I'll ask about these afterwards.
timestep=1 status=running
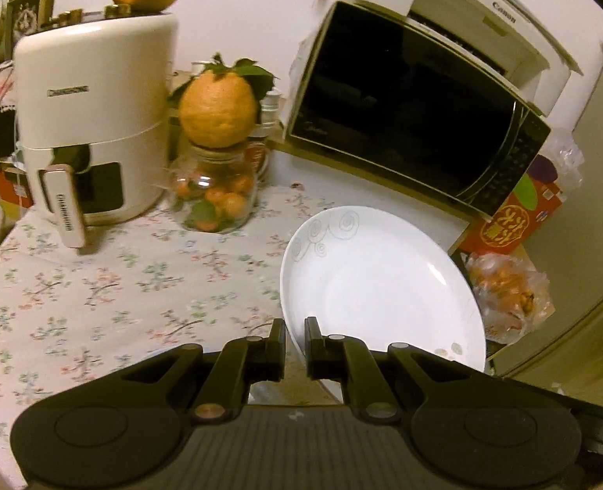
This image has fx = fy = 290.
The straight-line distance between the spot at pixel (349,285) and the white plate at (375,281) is 2 cm.
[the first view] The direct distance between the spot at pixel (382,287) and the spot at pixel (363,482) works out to 18 cm.
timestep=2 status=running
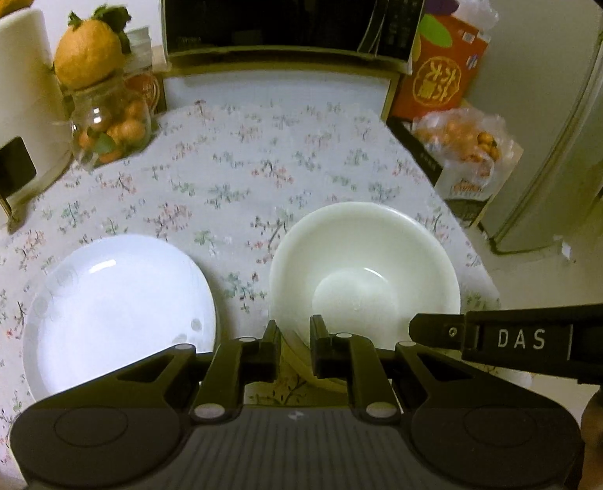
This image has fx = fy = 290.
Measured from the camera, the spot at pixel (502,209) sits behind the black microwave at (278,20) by 35 cm.
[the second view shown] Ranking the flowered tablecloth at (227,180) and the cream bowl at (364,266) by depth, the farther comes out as the flowered tablecloth.
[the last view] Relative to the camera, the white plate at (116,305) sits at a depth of 20 cm.
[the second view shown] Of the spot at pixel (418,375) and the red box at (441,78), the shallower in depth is the spot at pixel (418,375).
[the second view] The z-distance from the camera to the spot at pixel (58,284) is 18 cm.
